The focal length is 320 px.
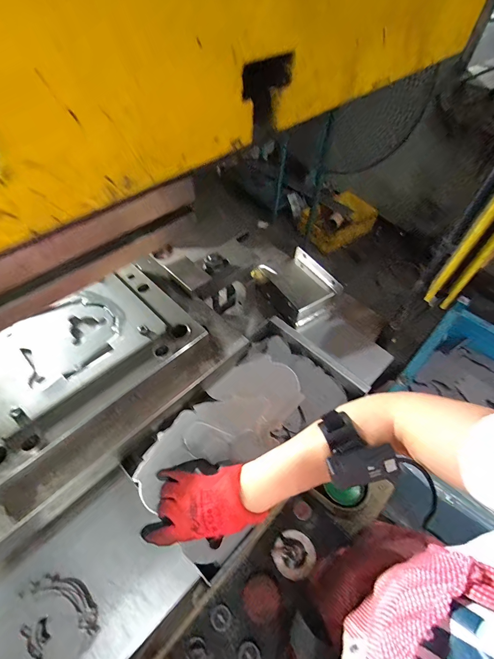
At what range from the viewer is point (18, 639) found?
405 millimetres

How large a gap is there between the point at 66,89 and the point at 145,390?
38.7 centimetres

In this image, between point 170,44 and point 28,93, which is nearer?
point 28,93

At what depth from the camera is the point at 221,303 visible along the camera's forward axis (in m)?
0.792

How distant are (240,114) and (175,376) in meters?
0.369

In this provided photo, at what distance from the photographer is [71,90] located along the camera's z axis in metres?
0.114

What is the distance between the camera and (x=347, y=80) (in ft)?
0.749

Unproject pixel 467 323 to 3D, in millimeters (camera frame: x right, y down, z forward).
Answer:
(899, -26, 1303)

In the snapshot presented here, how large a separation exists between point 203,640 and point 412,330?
4.293 ft

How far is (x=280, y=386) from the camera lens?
1.830 feet

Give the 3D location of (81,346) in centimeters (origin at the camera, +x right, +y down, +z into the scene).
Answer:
(-23.5, 2.4, 45.4)

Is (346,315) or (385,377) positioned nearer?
(346,315)

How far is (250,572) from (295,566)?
0.076 meters

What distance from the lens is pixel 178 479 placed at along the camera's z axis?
1.294ft

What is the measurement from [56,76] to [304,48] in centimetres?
14.3

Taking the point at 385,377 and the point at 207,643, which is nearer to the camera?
the point at 207,643

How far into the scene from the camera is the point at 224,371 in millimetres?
556

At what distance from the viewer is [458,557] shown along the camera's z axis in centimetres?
22.7

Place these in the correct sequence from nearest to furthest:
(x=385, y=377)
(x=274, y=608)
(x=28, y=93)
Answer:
(x=28, y=93) → (x=274, y=608) → (x=385, y=377)

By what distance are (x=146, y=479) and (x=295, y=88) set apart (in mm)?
484

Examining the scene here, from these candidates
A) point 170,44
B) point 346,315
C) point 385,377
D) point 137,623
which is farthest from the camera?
point 385,377

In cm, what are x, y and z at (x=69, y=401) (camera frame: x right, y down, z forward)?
(-22.5, 9.2, 40.5)

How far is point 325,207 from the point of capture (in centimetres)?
248.1
